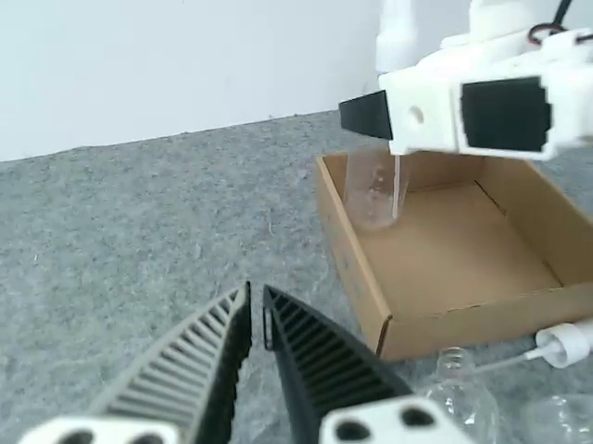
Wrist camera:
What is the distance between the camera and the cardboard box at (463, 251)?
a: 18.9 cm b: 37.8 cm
b
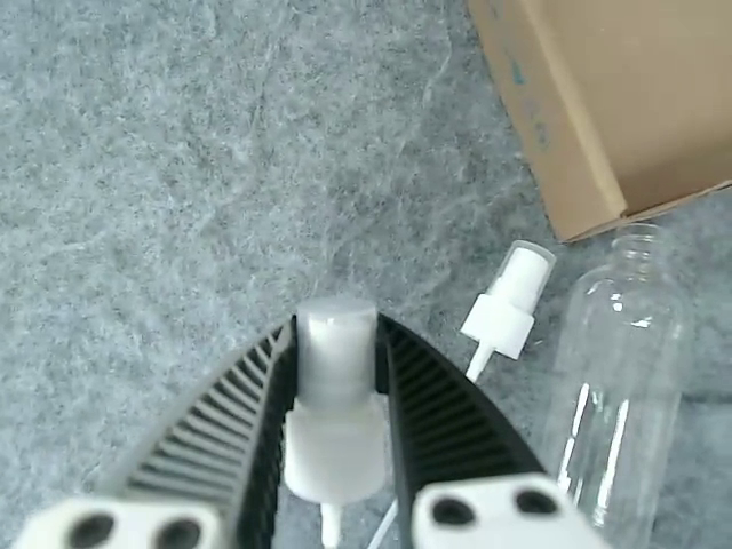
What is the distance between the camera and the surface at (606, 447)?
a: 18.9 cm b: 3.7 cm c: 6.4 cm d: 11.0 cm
a
